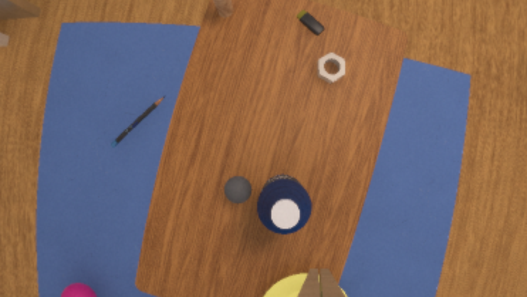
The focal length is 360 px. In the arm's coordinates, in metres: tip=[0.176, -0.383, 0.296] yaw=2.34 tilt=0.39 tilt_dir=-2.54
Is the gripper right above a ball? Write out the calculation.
Ball: pixel (237, 189)
Where the gripper would land: (291, 197)
Offset right in the image ~ -0.070 m
Offset up in the image ~ -0.002 m
Image right, in the arm's axes = (cos(yaw), sin(yaw)) = (cos(2.34), sin(2.34)) = (-0.696, 0.718)
Image up, in the arm's axes = (-sin(yaw), cos(yaw)) = (-0.718, -0.696)
Move = offset right * image right + offset up * image up = -0.070 * (-0.696, 0.718) + (-0.002) * (-0.718, -0.696) = (0.050, -0.049) m
Target = tip + move = (0.176, -0.383) + (0.050, -0.049) = (0.226, -0.432) m
Distance to move = sqrt(0.050**2 + (-0.049)**2) = 0.070 m
Lined up (within 0.02 m)? 0.070 >= 0.02, so no
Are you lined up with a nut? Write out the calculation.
Nut: pixel (334, 60)
Where the gripper would land: (291, 197)
Offset right in the image ~ 0.071 m
Offset up in the image ~ 0.186 m
Image right, in the arm's axes = (cos(yaw), sin(yaw)) = (cos(2.34), sin(2.34)) = (-0.696, 0.718)
Image up, in the arm's axes = (-sin(yaw), cos(yaw)) = (-0.718, -0.696)
Move = offset right * image right + offset up * image up = 0.071 * (-0.696, 0.718) + 0.186 * (-0.718, -0.696) = (-0.183, -0.078) m
Target = tip + move = (0.176, -0.383) + (-0.183, -0.078) = (-0.007, -0.461) m
Distance to move = sqrt((-0.183)**2 + (-0.078)**2) = 0.199 m
Lined up (within 0.02 m)? 0.199 >= 0.02, so no
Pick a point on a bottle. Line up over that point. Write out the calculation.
Bottle: pixel (283, 208)
Where the gripper would land: (291, 197)
Offset right in the image ~ -0.010 m
Offset up in the image ~ -0.009 m
Image right, in the arm's axes = (cos(yaw), sin(yaw)) = (cos(2.34), sin(2.34)) = (-0.696, 0.718)
Image up, in the arm's axes = (-sin(yaw), cos(yaw)) = (-0.718, -0.696)
Move = offset right * image right + offset up * image up = -0.010 * (-0.696, 0.718) + (-0.009) * (-0.718, -0.696) = (0.013, -0.001) m
Target = tip + move = (0.176, -0.383) + (0.013, -0.001) = (0.189, -0.384) m
Distance to move = sqrt(0.013**2 + (-0.001)**2) = 0.013 m
Already lined up (within 0.02 m)? 0.013 < 0.02, so yes
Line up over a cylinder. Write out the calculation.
Cylinder: pixel (222, 0)
Where the gripper would land: (291, 197)
Offset right in the image ~ -0.091 m
Offset up in the image ~ 0.262 m
Image right, in the arm's axes = (cos(yaw), sin(yaw)) = (cos(2.34), sin(2.34)) = (-0.696, 0.718)
Image up, in the arm's axes = (-sin(yaw), cos(yaw)) = (-0.718, -0.696)
Move = offset right * image right + offset up * image up = -0.091 * (-0.696, 0.718) + 0.262 * (-0.718, -0.696) = (-0.125, -0.248) m
Target = tip + move = (0.176, -0.383) + (-0.125, -0.248) = (0.051, -0.631) m
Distance to move = sqrt((-0.125)**2 + (-0.248)**2) = 0.278 m
Already lined up (within 0.02 m)? 0.278 >= 0.02, so no
